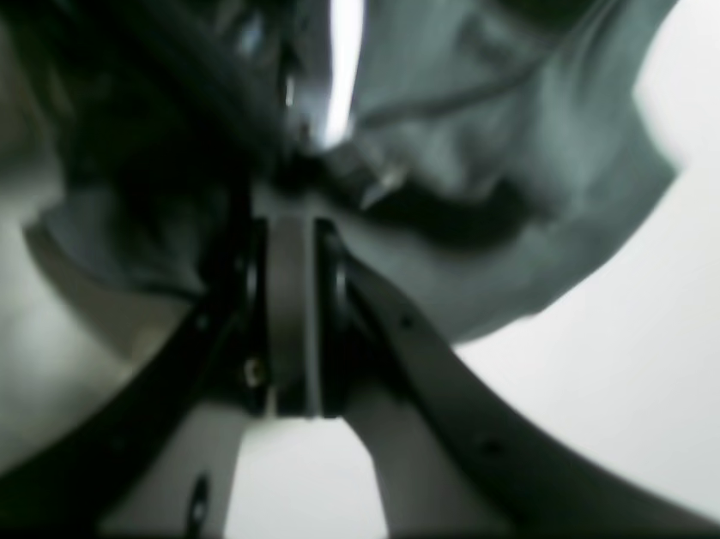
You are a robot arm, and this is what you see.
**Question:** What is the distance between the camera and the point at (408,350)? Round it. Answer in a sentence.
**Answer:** I'd estimate 3 in.

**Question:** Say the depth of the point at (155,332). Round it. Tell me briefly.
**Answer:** Roughly 7 in.

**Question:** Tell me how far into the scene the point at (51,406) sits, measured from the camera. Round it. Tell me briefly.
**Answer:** Somewhere near 7 in.

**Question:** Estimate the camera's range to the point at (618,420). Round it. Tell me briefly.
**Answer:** Around 11 in.

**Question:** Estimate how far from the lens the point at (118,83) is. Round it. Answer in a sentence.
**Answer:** The depth is 6 in.

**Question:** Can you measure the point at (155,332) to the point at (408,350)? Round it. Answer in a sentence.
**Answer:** My estimate is 5 in.

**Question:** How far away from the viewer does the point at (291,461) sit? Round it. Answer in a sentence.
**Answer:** Its depth is about 8 in.

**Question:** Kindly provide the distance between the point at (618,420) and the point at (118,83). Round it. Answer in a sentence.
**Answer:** My estimate is 12 in.

